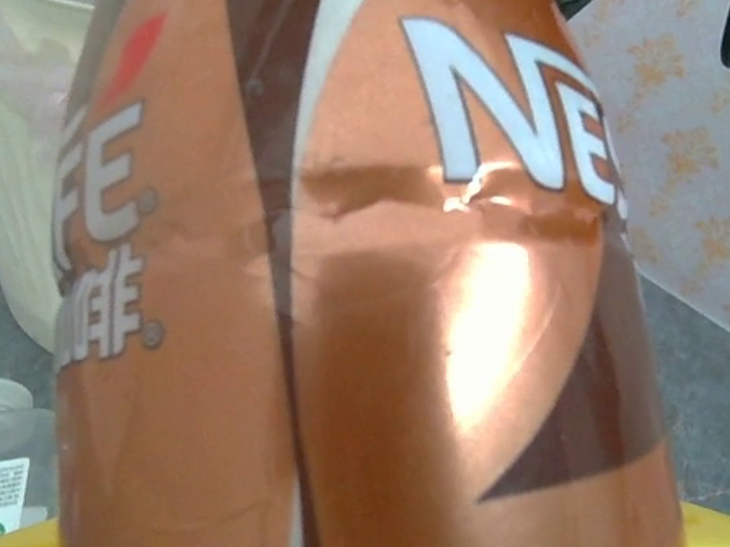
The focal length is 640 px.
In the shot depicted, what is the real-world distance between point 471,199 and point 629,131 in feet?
2.186

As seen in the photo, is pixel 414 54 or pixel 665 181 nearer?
pixel 414 54

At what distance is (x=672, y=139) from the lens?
617 millimetres

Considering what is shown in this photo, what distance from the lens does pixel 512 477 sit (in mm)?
46

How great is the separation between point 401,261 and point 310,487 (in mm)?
18

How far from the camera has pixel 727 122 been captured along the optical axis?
576 mm

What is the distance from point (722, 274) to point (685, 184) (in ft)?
0.326

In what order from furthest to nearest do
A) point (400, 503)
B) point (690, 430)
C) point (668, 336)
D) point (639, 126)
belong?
point (639, 126) → point (668, 336) → point (690, 430) → point (400, 503)

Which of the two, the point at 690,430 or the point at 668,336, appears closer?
the point at 690,430

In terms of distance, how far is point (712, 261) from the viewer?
24.93 inches

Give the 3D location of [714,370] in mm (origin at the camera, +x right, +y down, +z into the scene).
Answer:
(296, 82, 525)

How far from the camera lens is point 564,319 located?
0.164 feet

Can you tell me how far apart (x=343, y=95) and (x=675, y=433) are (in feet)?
1.628

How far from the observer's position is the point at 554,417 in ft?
0.158

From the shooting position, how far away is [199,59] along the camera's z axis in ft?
0.168

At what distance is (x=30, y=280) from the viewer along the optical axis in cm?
36.9

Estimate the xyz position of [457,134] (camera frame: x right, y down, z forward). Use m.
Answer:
(0.007, -0.011, 0.050)

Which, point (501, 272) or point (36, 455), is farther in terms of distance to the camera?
point (36, 455)

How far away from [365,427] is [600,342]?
21 millimetres

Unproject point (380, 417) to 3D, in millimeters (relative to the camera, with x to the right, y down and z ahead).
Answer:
(1, 10, 46)

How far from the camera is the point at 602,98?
0.652m

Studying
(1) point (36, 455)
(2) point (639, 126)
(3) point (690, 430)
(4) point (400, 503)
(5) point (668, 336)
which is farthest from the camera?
(2) point (639, 126)
